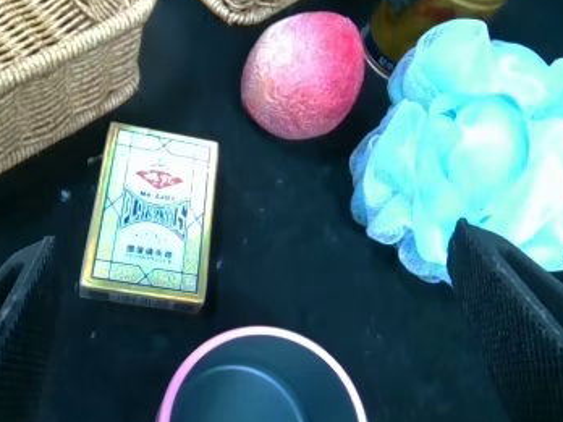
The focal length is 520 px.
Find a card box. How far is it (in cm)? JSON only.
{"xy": [151, 215], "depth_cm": 26.6}
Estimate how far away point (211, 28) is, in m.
0.35
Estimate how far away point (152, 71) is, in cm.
32.4
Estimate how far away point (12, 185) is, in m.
0.28
